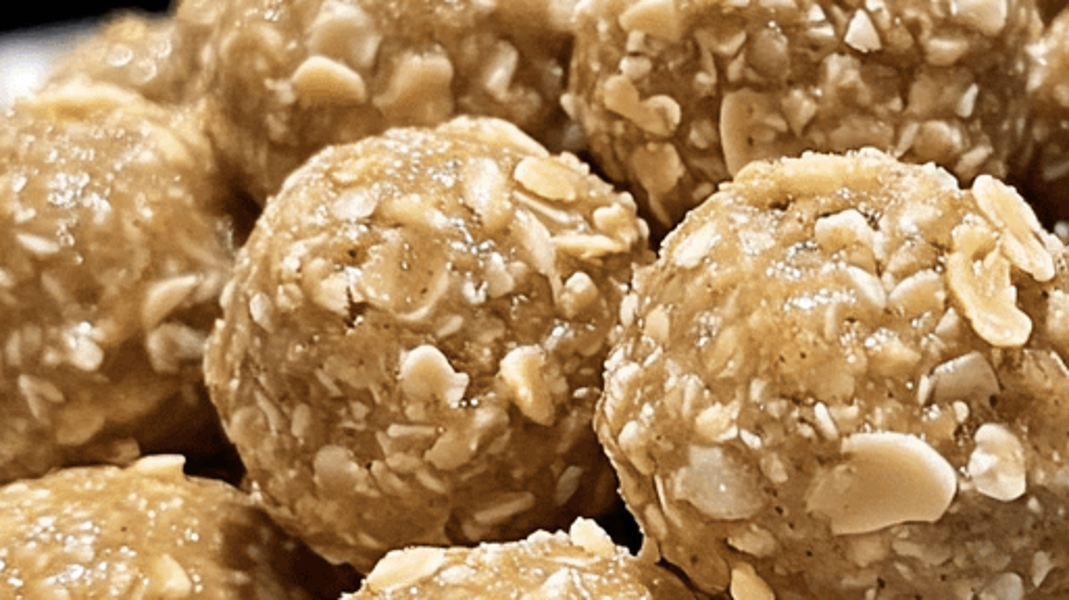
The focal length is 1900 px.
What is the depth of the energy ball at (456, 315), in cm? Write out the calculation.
Endpoints: (459, 116), (459, 545)
Real size ≈ 3.3 cm
Apparent size = 545 - 116 = 429 px
Distance = focal length * real size / apparent size = 1900 * 3.3 / 429 = 14.6 cm
